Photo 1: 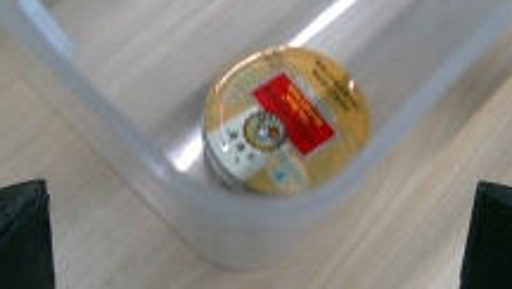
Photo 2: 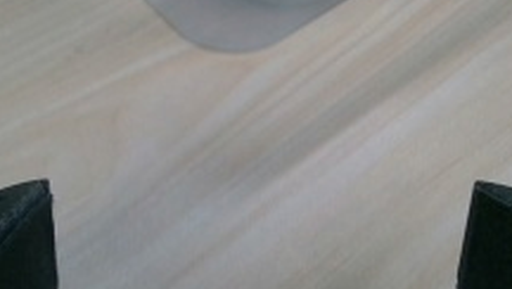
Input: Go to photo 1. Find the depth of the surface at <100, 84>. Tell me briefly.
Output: Roughly 24.6 cm.
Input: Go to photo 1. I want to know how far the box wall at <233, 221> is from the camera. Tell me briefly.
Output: Around 22.4 cm.
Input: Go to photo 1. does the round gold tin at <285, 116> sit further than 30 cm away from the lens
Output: No.
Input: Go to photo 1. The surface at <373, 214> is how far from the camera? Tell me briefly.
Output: Roughly 23.0 cm from the viewpoint.
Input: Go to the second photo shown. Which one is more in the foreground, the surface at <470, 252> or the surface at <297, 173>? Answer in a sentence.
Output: I'd say the surface at <470, 252>.
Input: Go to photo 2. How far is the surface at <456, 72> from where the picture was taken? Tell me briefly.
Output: Maybe 20.1 cm.
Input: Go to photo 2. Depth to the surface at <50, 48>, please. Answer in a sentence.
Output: It's roughly 19.6 cm from the lens.
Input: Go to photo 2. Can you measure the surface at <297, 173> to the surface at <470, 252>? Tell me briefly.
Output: 8.2 cm or so.
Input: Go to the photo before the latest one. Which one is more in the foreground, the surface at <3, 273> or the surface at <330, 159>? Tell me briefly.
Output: the surface at <3, 273>
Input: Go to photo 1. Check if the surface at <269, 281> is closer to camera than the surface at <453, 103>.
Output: Yes.
